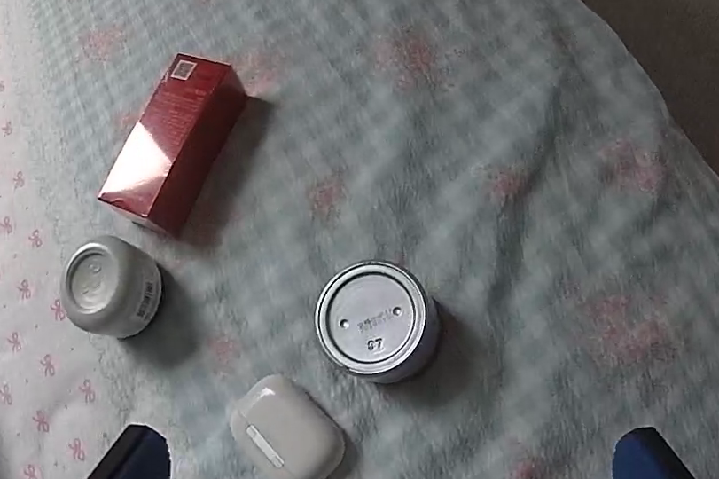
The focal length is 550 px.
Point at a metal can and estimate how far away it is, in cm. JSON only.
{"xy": [379, 325], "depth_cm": 23.6}
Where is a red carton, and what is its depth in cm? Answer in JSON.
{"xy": [162, 164], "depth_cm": 27.9}
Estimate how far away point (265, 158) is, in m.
0.309
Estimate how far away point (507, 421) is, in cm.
24.6
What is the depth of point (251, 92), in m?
0.322
